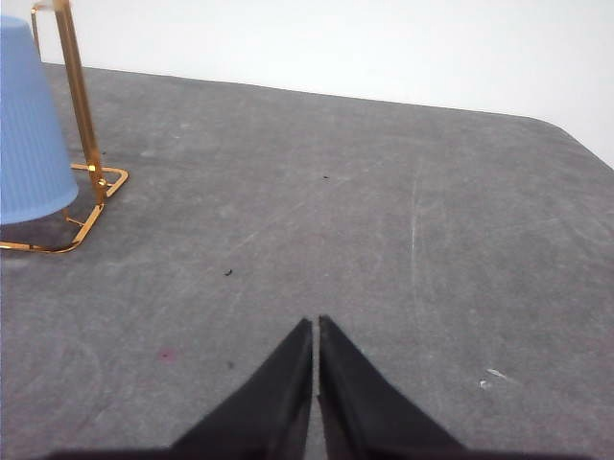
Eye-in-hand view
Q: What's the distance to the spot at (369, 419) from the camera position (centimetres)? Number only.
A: 7.3
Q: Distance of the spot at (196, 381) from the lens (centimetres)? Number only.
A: 23.4
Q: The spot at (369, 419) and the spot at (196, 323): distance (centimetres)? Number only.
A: 21.4
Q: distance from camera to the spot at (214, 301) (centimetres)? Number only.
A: 28.6
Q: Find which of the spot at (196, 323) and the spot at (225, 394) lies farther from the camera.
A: spot at (196, 323)
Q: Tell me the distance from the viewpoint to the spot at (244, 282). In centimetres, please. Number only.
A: 30.5
